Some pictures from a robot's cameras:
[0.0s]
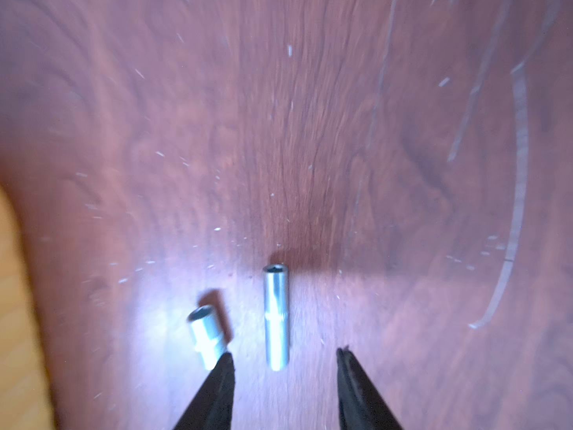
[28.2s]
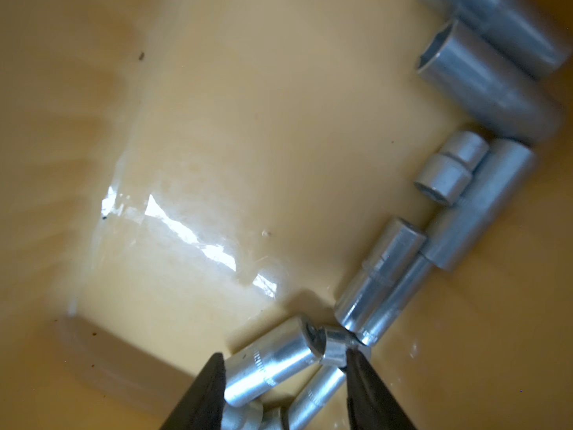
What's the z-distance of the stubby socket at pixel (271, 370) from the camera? The stubby socket at pixel (271, 370) has a depth from the camera of 11.6 centimeters.
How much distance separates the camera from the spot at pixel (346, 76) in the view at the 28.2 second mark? The camera sees the spot at pixel (346, 76) in the view at the 28.2 second mark at a depth of 9.6 centimeters.
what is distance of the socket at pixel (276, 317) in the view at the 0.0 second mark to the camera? The socket at pixel (276, 317) in the view at the 0.0 second mark has a depth from the camera of 12.5 centimeters.
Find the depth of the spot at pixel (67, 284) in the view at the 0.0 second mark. Measured from the camera, the spot at pixel (67, 284) in the view at the 0.0 second mark is 13.4 centimeters away.
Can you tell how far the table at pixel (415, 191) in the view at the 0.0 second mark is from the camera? The table at pixel (415, 191) in the view at the 0.0 second mark sits 12.0 centimeters from the camera.
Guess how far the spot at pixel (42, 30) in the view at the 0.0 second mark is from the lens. From where the picture was taken, the spot at pixel (42, 30) in the view at the 0.0 second mark is about 11.5 centimeters away.
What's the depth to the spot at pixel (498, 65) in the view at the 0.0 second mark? The camera is separated from the spot at pixel (498, 65) in the view at the 0.0 second mark by 11.0 centimeters.
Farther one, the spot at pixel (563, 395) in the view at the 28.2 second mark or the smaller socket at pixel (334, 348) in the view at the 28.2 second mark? Looking at the spot at pixel (563, 395) in the view at the 28.2 second mark and the smaller socket at pixel (334, 348) in the view at the 28.2 second mark, the one further back is the smaller socket at pixel (334, 348) in the view at the 28.2 second mark.
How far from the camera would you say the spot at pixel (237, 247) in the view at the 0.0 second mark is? The image puts the spot at pixel (237, 247) in the view at the 0.0 second mark at a depth of 12.7 centimeters.
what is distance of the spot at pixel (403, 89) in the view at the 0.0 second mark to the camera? The range from the camera to the spot at pixel (403, 89) in the view at the 0.0 second mark is 11.3 centimeters.
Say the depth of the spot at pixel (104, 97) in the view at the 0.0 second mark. The z-distance from the camera to the spot at pixel (104, 97) in the view at the 0.0 second mark is 11.8 centimeters.
